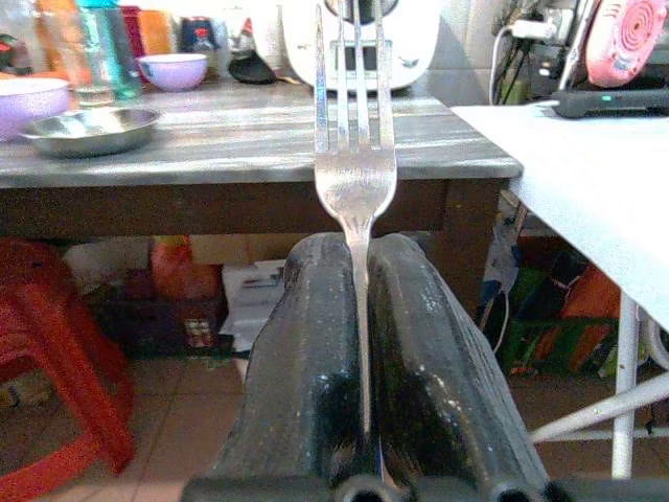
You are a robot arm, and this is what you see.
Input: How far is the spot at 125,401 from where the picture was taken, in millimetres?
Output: 999
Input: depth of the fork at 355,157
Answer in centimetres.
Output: 11.9
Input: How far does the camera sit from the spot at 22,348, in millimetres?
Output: 694
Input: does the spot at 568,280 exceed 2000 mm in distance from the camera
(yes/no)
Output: no
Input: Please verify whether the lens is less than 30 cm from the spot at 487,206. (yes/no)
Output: no
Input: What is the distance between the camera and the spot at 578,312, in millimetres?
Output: 907
